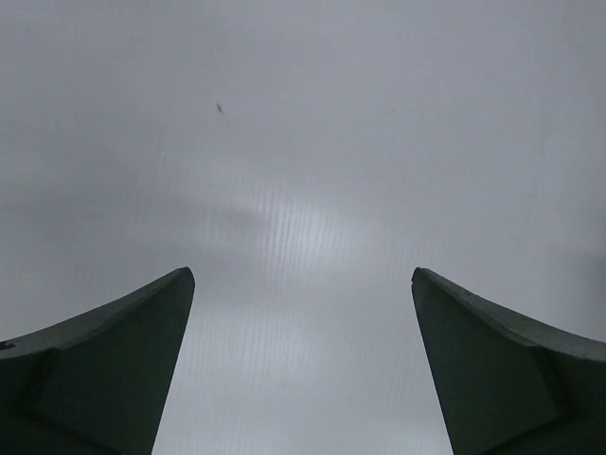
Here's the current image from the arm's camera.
- How far off is the spot at column 74, row 207 from whoever took this picture?
1. 7 centimetres 2. 13 centimetres 3. 41 centimetres 4. 23 centimetres
- 4
- What's nearer the camera in this picture, the spot at column 78, row 274 or the spot at column 265, row 323?
1. the spot at column 265, row 323 2. the spot at column 78, row 274
- 2
- Please tell me whether the spot at column 244, row 244 or the spot at column 154, row 287 is farther from the camera.
1. the spot at column 154, row 287 2. the spot at column 244, row 244
- 2
- Give me the direct distance from the spot at column 244, row 244 to the spot at column 154, row 287.
1. 15 centimetres 2. 8 centimetres 3. 26 centimetres
- 1
- How far does the spot at column 425, row 147 lie from the point of view of this shot?
1. 30 centimetres 2. 15 centimetres 3. 59 centimetres
- 1
